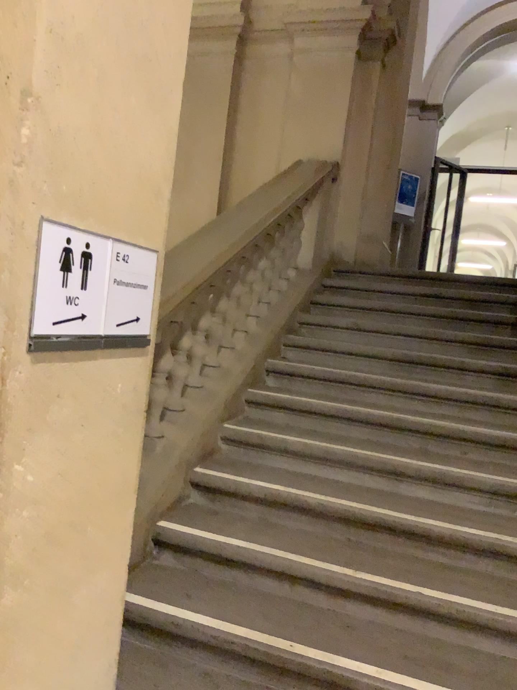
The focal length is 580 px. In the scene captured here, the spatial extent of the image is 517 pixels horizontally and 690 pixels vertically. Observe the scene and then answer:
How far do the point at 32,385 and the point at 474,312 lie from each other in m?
3.61

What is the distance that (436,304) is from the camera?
13.9ft

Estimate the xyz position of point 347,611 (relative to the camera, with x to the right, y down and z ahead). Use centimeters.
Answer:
(32, 99, 213)

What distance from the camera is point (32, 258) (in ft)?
3.38

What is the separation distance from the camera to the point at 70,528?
4.10ft

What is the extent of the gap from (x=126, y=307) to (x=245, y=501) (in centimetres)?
155

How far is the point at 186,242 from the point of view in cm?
297

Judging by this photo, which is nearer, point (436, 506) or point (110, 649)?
point (110, 649)

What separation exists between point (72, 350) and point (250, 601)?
1400 mm

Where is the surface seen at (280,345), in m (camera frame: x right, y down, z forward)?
(0.14, 0.01, 3.91)

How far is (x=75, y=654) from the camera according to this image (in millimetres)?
1342

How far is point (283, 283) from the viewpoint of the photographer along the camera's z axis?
4.18 metres

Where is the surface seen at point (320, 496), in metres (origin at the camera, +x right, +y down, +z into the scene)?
(0.27, 0.68, 2.55)

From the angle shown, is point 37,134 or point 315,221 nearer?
point 37,134

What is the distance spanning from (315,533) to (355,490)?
1.00 feet

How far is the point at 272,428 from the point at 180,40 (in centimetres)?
206

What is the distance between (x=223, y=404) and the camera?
3090 millimetres

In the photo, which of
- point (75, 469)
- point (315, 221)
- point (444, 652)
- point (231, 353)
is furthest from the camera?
point (315, 221)

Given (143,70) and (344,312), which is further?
(344,312)

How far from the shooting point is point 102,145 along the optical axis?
3.89 feet

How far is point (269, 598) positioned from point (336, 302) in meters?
2.70

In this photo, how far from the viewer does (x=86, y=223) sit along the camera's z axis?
3.79ft

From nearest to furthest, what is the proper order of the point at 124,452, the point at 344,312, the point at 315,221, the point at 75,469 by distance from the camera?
the point at 75,469, the point at 124,452, the point at 344,312, the point at 315,221
